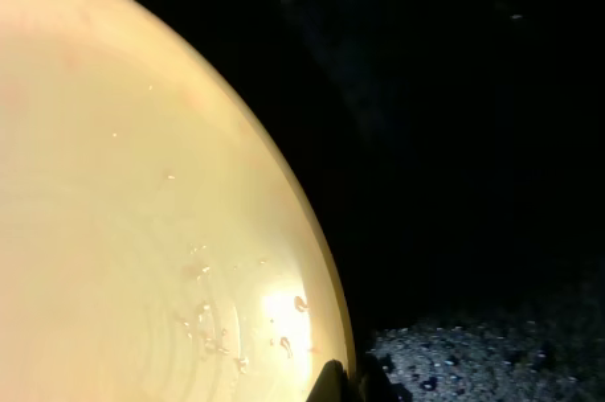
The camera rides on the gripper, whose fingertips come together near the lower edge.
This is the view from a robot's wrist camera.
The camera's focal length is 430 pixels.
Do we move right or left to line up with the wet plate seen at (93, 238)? Should be left.
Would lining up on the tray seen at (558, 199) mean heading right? Yes.
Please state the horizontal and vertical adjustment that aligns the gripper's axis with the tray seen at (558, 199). Go 47 millimetres to the right and 40 millimetres up.
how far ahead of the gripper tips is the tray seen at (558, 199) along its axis Around 16 millimetres to go.
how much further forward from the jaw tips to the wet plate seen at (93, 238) Estimated 45 millimetres.
